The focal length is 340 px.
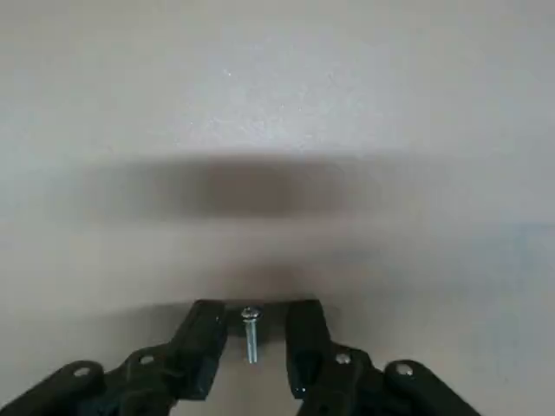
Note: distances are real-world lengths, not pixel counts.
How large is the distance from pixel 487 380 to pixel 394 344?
55mm

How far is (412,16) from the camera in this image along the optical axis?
5.67 inches

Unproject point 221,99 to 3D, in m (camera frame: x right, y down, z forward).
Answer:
(-0.026, -0.050, 0.147)

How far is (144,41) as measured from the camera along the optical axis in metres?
0.14

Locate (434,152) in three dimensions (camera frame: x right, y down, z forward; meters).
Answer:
(0.071, -0.027, 0.154)

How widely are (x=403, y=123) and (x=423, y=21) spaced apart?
0.144 ft

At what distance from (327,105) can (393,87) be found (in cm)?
3.0

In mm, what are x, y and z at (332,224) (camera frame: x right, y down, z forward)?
(25, 6, 158)

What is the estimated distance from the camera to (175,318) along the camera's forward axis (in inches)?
6.42

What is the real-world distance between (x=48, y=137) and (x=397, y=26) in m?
0.16

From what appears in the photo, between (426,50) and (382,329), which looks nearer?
(426,50)

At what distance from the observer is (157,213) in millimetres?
155

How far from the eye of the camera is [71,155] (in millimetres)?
149

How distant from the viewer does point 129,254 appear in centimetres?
15.7

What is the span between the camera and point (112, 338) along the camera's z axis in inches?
6.45

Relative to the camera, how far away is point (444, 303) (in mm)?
166

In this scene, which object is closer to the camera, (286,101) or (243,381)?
(286,101)

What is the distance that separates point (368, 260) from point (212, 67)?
0.11 m

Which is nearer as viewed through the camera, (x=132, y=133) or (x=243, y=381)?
(x=132, y=133)

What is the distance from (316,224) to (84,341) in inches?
5.02

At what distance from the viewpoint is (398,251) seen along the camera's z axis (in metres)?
0.16
